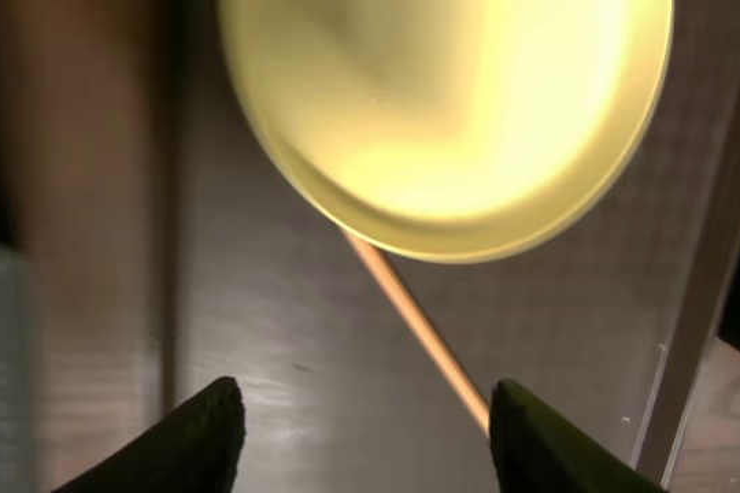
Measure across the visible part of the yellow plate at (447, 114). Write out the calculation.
True size ≈ 17.9 cm
Edge pixels: (255, 130), (643, 130)
Size in pixels = 643 - 255 = 388 px
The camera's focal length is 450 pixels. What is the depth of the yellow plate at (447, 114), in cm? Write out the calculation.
Distance from the camera = focal length * true size / size in pixels = 450 * 17.9 / 388 = 20.8 cm
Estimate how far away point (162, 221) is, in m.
0.182
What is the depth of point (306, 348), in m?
0.211
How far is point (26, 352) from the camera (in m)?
0.182
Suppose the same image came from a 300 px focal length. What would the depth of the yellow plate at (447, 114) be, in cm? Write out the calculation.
Distance from the camera = focal length * true size / size in pixels = 300 * 17.9 / 388 = 13.8 cm
